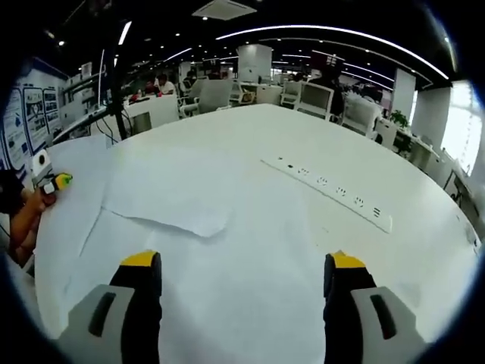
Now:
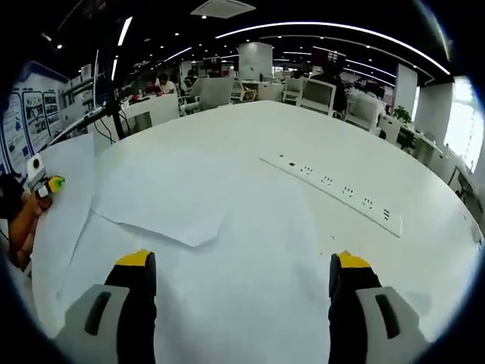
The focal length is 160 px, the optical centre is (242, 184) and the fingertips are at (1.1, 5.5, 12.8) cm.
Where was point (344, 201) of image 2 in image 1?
[337, 200]
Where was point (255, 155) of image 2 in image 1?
[254, 157]
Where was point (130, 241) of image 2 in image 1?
[142, 235]
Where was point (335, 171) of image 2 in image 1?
[331, 173]
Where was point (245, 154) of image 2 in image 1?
[246, 156]
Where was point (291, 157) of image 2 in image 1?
[289, 159]
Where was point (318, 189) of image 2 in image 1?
[314, 188]
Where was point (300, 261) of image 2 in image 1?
[297, 259]
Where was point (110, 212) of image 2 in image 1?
[119, 208]
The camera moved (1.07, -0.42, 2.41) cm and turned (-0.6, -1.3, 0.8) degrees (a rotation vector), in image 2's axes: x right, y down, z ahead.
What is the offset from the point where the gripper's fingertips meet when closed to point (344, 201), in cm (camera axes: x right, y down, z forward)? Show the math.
Match in image 1: (337, 200)
Lens distortion: too large to triangulate
Depth: about 20.9 cm
Right of the camera: about 15.6 cm
Down from the camera: about 2.6 cm
From the fingertips = (right, down, depth) - fingertips = (15.6, 2.6, 20.9) - (1.1, 5.5, 12.8) = (14.5, -2.9, 8.1) cm
Would the fingertips close on that exact spot? no
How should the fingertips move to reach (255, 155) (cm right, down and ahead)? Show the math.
Match in image 1: (254, 157)
Lens distortion: small
With the camera's turn undone = (254, 157) rotated by (0.6, 1.3, -0.8) degrees = (257, 155)
Parallax in x = 257 - 255 = 2 px, too small to triangulate
Depth: about 31.4 cm
Right of the camera: about 2.4 cm
Down from the camera: about -5.8 cm
From the fingertips = (right, down, depth) - fingertips = (2.4, -5.8, 31.4) - (1.1, 5.5, 12.8) = (1.3, -11.3, 18.6) cm
Would the fingertips close on that exact spot? no
